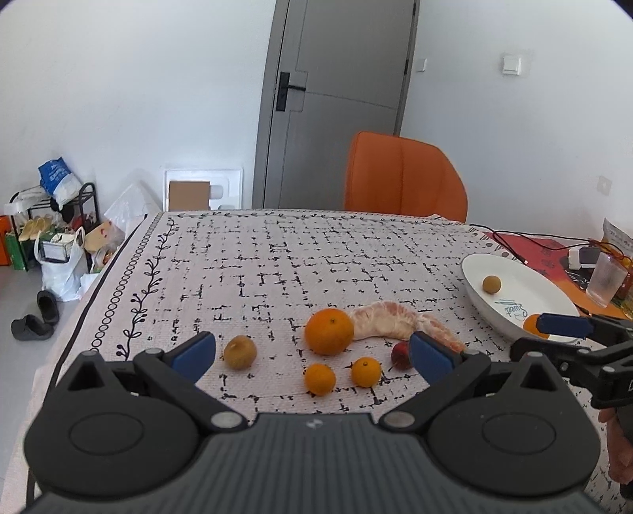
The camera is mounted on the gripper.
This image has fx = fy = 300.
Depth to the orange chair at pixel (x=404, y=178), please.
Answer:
Roughly 88.2 centimetres
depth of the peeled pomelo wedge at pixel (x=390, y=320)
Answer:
Roughly 28.1 centimetres
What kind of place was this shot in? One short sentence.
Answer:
It's an indoor room with white walls and a grey door.
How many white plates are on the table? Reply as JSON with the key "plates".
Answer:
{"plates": 1}
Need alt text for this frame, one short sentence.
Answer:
A robot gripper with dark blue pads reaches toward assorted fruit near a white plate.
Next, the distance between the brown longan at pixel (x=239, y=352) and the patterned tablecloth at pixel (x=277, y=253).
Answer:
Roughly 19.7 centimetres
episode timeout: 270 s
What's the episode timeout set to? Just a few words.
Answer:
270 s
